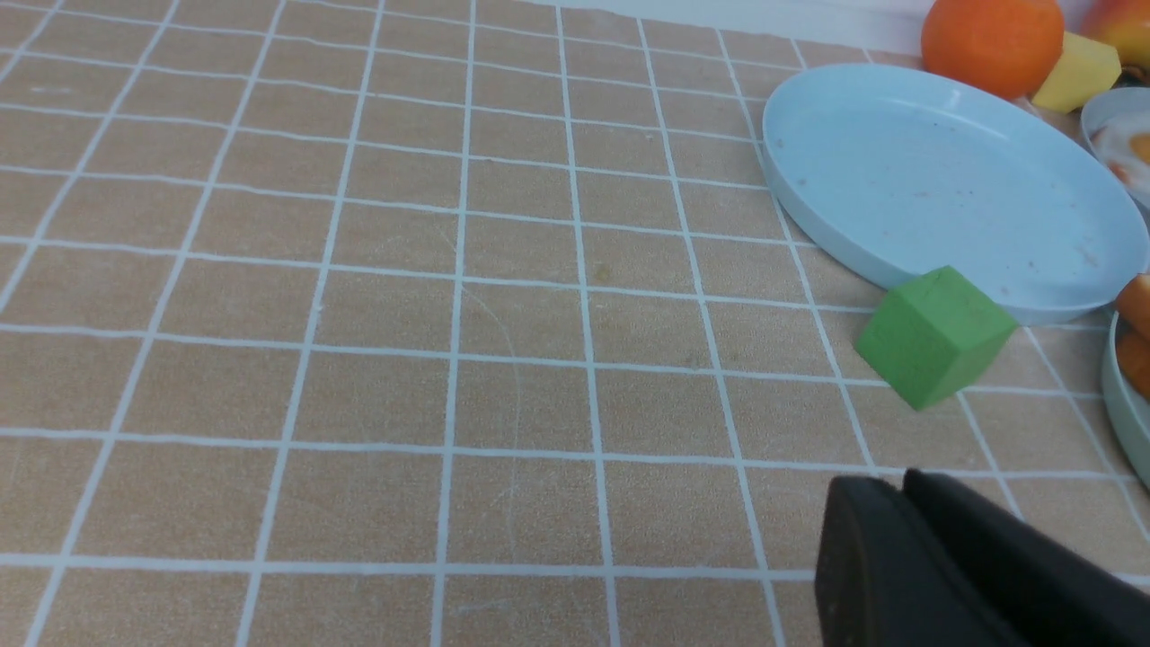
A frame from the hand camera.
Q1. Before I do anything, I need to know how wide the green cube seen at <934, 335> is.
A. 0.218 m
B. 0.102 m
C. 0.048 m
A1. C.

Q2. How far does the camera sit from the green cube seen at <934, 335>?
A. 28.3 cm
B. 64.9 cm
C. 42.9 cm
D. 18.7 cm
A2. A.

